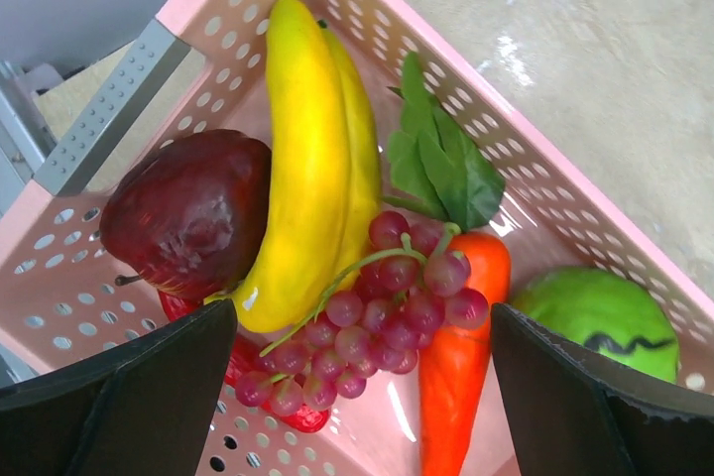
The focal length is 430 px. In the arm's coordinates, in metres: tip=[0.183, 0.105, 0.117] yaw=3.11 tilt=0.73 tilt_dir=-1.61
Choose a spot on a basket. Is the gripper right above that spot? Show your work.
Basket: at (42, 299)
Where the gripper would land: (365, 277)
Error right in the image ≈ -0.153 m
Error up in the image ≈ -0.011 m
Image right, in the arm's axes = (cos(yaw), sin(yaw)) = (cos(3.11), sin(3.11)) = (-1.000, 0.032)
Image up, in the arm's axes = (-sin(yaw), cos(yaw)) = (-0.032, -1.000)
Move = error right × image right + error up × image up = -0.153 × (-1.000, 0.032) + (-0.011) × (-0.032, -1.000) = (0.153, 0.006) m
Target = tip + move = (0.183, 0.105) + (0.153, 0.006) = (0.336, 0.111) m
Length of the move = √(0.153² + 0.006²) = 0.153 m
Lined up (within 0.02 m)? 0.153 ≥ 0.02, so no
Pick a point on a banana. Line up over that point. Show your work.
Banana: at (276, 297)
Where the gripper would land: (365, 277)
Error right in the image ≈ -0.040 m
Error up in the image ≈ -0.006 m
Image right, in the arm's axes = (cos(yaw), sin(yaw)) = (cos(3.11), sin(3.11)) = (-1.000, 0.032)
Image up, in the arm's axes = (-sin(yaw), cos(yaw)) = (-0.032, -1.000)
Move = error right × image right + error up × image up = -0.040 × (-1.000, 0.032) + (-0.006) × (-0.032, -1.000) = (0.040, 0.005) m
Target = tip + move = (0.183, 0.105) + (0.040, 0.005) = (0.223, 0.110) m
Length of the move = √(0.040² + 0.005²) = 0.040 m
Lined up before moving (within 0.02 m)? 0.040 ≥ 0.02, so no
